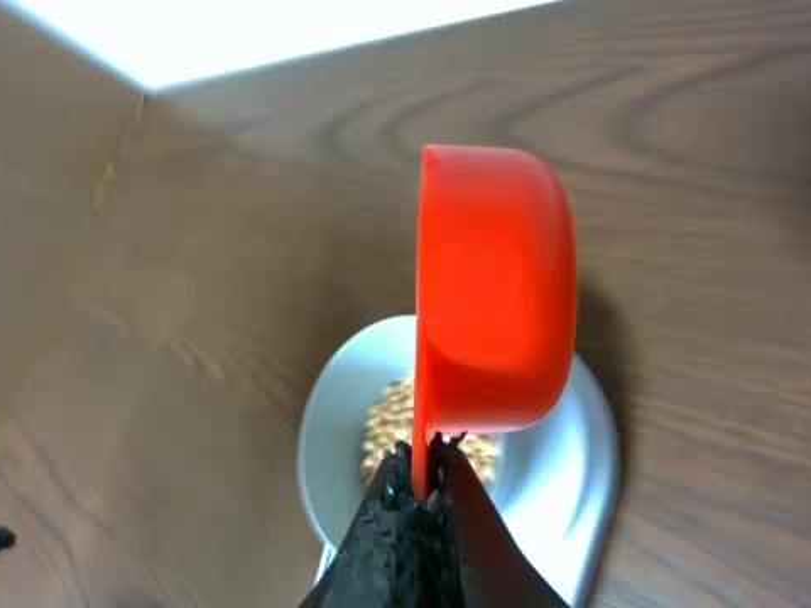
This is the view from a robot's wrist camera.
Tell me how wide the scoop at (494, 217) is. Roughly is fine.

0.03 meters

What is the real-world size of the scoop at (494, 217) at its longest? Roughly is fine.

0.05 meters

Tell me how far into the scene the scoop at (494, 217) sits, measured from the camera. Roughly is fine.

0.09 meters

